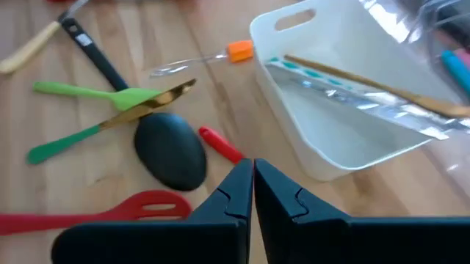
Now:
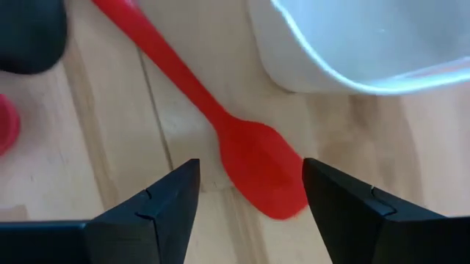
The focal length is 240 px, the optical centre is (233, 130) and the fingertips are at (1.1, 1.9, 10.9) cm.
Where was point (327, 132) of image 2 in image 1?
[347, 200]
